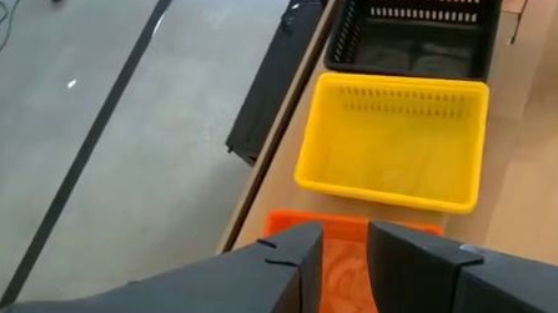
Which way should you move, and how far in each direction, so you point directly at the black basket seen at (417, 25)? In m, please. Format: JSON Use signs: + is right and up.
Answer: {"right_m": 0.115, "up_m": 0.058}
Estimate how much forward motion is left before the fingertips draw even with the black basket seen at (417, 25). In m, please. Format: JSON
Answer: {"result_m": 0.403}
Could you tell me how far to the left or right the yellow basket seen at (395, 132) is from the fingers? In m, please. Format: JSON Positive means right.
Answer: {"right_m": 0.079}
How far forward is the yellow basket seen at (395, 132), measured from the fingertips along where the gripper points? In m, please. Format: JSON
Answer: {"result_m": 0.317}
